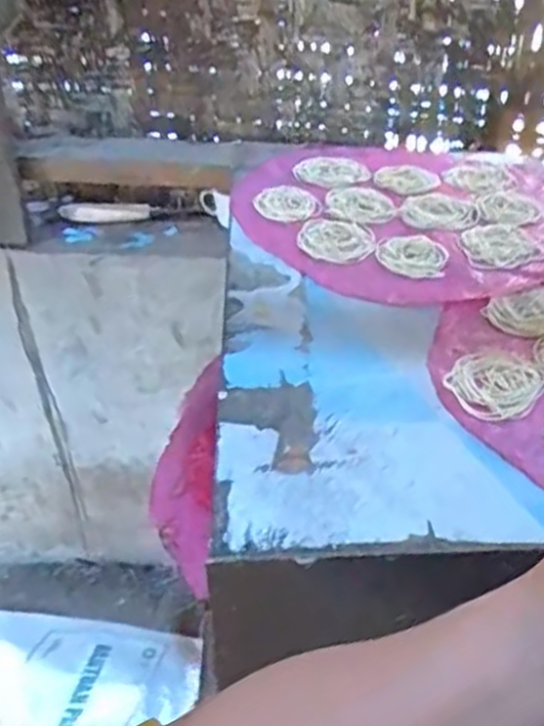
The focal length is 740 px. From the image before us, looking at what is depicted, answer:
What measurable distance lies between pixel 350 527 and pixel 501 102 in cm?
83.4

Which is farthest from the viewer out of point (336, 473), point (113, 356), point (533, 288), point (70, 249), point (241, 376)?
point (113, 356)

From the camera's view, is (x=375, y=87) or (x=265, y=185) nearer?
(x=265, y=185)

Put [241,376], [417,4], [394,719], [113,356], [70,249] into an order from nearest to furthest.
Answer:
[394,719] < [241,376] < [417,4] < [70,249] < [113,356]

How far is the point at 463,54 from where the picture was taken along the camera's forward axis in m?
1.051

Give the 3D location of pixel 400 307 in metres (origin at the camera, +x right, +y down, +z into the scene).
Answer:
(0.118, -0.050, 0.664)

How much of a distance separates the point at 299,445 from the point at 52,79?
805mm

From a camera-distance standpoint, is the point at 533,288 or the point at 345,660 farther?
the point at 533,288

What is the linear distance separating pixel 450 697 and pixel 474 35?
3.221 feet

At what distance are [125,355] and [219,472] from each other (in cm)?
77.1

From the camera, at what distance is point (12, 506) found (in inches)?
59.02

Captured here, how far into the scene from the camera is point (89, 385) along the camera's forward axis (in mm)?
1292

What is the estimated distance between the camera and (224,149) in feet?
3.635

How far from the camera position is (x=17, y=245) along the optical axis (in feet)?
3.740

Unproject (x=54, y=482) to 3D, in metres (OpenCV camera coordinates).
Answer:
(-0.408, 0.226, 1.445)

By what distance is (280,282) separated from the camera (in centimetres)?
68.7

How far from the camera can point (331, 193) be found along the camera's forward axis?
2.666 ft

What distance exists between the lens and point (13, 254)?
1.120 meters

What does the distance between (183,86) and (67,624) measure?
1.013 m

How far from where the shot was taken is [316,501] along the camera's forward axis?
0.495 m

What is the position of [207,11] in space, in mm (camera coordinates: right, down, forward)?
(-89, -494, 1048)

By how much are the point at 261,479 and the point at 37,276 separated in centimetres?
74.3
